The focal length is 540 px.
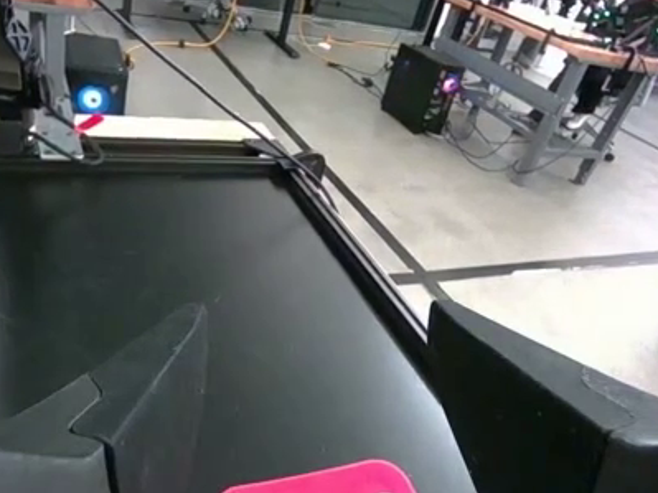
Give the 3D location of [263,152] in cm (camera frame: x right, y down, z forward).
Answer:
(-9.8, -13.7, 77.7)

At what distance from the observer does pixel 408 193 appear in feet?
8.85

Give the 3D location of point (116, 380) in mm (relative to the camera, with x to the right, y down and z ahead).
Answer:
(-29, 18, 70)

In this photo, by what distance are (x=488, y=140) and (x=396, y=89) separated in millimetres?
680

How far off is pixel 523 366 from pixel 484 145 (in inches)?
141.18

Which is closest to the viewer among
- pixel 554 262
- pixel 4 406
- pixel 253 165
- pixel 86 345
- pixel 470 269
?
pixel 4 406

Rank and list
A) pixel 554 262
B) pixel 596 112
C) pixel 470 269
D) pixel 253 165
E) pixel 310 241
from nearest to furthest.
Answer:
1. pixel 310 241
2. pixel 253 165
3. pixel 470 269
4. pixel 554 262
5. pixel 596 112

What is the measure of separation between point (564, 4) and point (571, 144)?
828 millimetres

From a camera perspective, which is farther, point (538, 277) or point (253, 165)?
point (538, 277)

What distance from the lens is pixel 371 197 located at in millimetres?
2566

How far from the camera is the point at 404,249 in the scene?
226.3 cm

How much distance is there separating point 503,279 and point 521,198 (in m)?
0.88

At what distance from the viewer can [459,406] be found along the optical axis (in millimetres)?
95

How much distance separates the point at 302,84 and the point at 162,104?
1.17m

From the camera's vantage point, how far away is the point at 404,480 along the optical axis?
0.33m

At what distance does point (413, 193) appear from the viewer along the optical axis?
2713 millimetres

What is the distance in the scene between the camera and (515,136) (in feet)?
11.92

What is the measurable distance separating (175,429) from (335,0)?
5.27m

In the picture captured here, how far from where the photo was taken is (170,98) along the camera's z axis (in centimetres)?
291.0

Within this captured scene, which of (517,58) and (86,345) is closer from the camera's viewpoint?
(86,345)

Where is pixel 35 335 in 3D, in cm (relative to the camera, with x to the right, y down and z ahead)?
(-24.2, 7.4, 42.1)

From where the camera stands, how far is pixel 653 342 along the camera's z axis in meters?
2.17

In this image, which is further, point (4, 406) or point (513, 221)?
point (513, 221)
